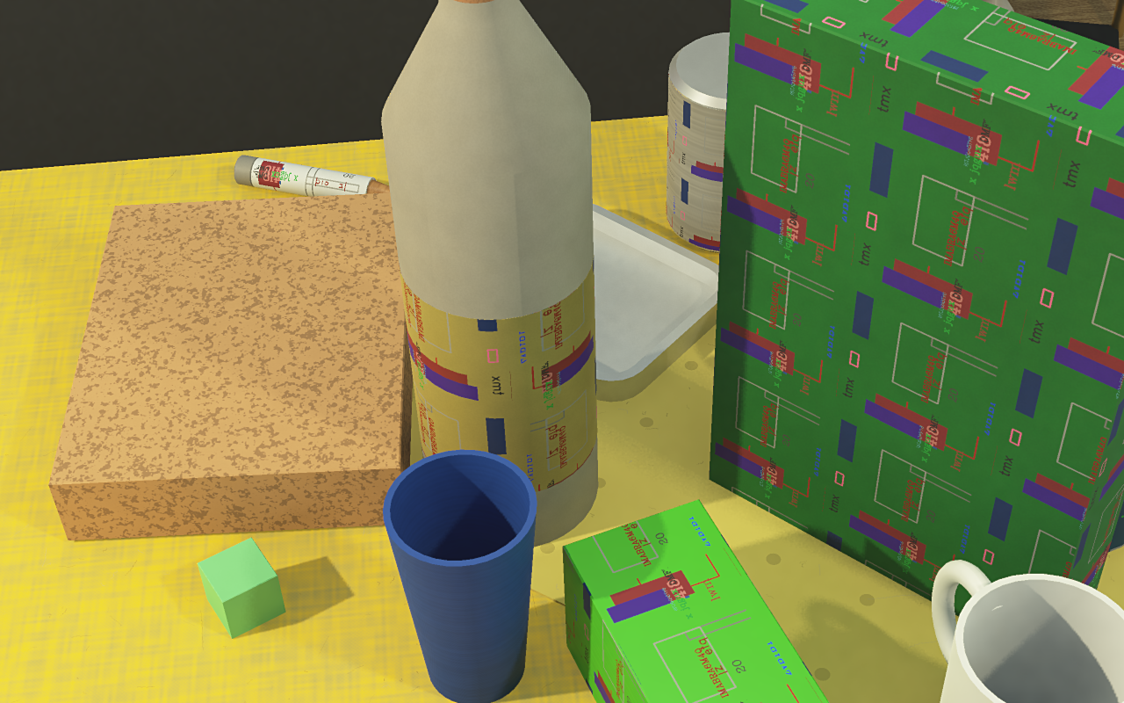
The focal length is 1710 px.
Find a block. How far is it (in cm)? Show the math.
Pixel: (241, 587)
Opposite edges: (224, 551), (260, 624)
Size in pixels = sqrt((260 - 224)^2 + (624 - 551)^2) = 81 px
Physical size ≈ 3.9 cm
Distance from the camera = focal length * physical size / size in pixels = 1710 * 3.9 / 81 = 82.3 cm
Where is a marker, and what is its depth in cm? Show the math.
Pixel: (302, 178)
Opposite edges: (235, 168), (377, 193)
Size in pixels = sqrt((377 - 235)^2 + (193 - 168)^2) = 144 px
Physical size ≈ 9.2 cm
Distance from the camera = focal length * physical size / size in pixels = 1710 * 9.2 / 144 = 109.2 cm
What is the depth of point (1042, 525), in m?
0.736
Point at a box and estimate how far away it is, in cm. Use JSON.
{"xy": [239, 372], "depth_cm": 88.1}
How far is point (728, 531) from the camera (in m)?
0.852
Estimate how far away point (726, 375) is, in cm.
81.8
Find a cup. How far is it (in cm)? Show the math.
Pixel: (472, 594)
Opposite edges: (398, 571), (531, 581)
Size in pixels = sqrt((531 - 398)^2 + (581 - 571)^2) = 133 px
Physical size ≈ 5.7 cm
Distance from the camera = focal length * physical size / size in pixels = 1710 * 5.7 / 133 = 73.3 cm
